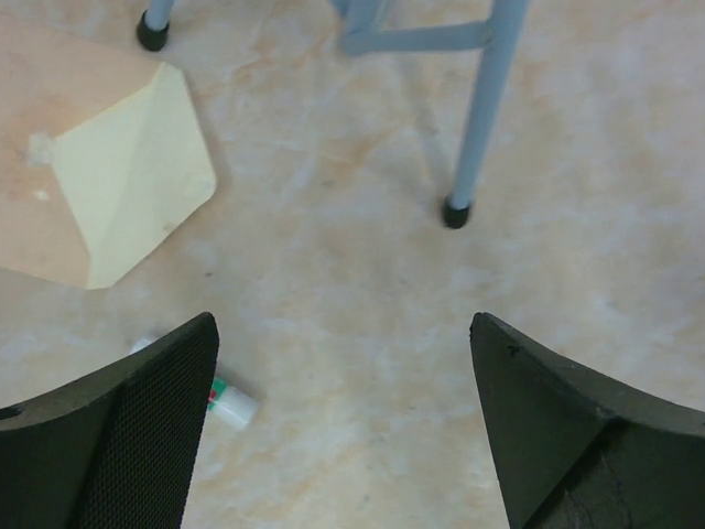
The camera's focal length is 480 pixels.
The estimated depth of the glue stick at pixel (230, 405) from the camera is 11.1 inches.
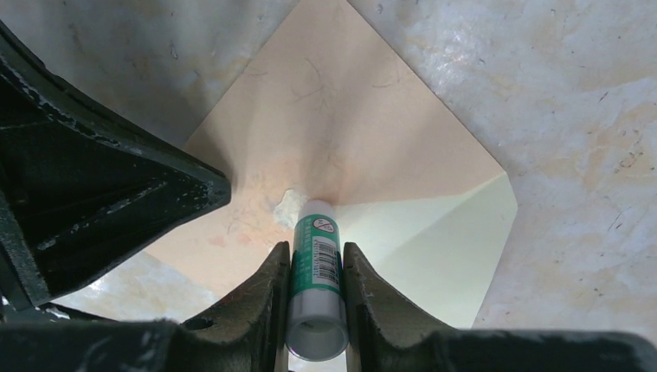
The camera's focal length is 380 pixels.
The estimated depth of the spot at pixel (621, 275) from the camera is 7.8 inches.
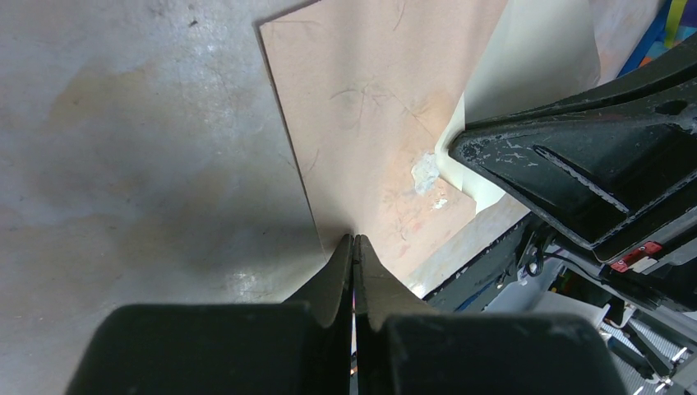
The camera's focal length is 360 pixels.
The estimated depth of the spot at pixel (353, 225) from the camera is 5.9 inches.
